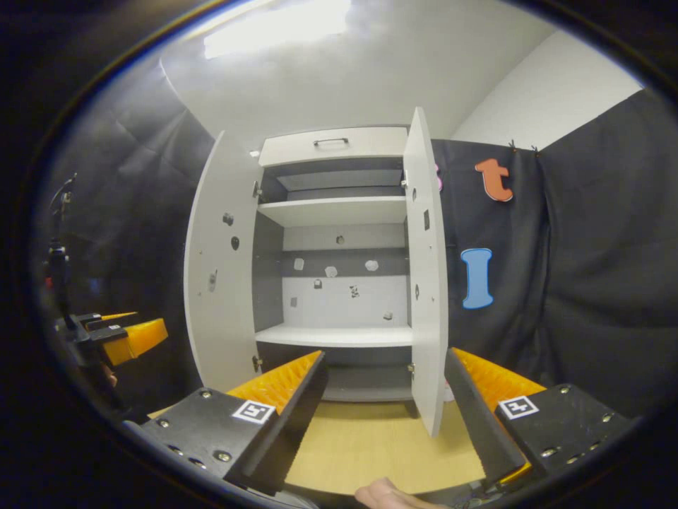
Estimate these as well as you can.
The distance from the camera to point (458, 155) is 36.0in.
The distance from point (277, 101) to point (349, 423) is 101.0in.
Along the camera's viewing axis, point (393, 397) is 21.5in out.
Point (555, 297) lies at roughly 26.4in from the camera.
Subtracting the depth of point (349, 423) from that of point (277, 101) gives 44.4in.
